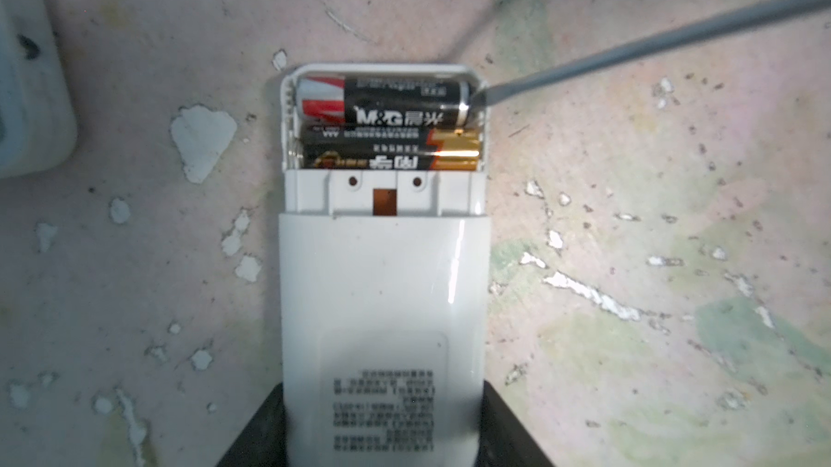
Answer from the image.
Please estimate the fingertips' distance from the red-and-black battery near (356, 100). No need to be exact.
~3 inches

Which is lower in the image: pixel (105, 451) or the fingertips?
Pixel (105, 451)

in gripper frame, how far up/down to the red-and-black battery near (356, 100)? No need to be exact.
Up by 3 inches

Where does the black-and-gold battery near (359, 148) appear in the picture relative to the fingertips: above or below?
Above

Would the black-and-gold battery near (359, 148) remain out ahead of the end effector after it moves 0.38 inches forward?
Yes

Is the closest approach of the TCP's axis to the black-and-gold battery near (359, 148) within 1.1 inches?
No

